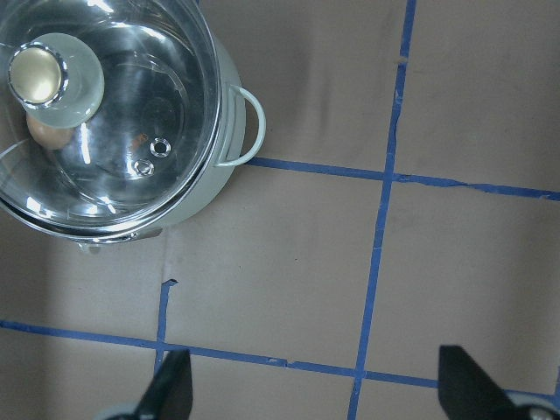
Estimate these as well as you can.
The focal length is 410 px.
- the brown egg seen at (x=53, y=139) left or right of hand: left
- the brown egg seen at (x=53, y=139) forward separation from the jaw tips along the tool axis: 0.262 m
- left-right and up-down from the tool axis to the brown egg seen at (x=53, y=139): left by 0.243 m and up by 0.101 m
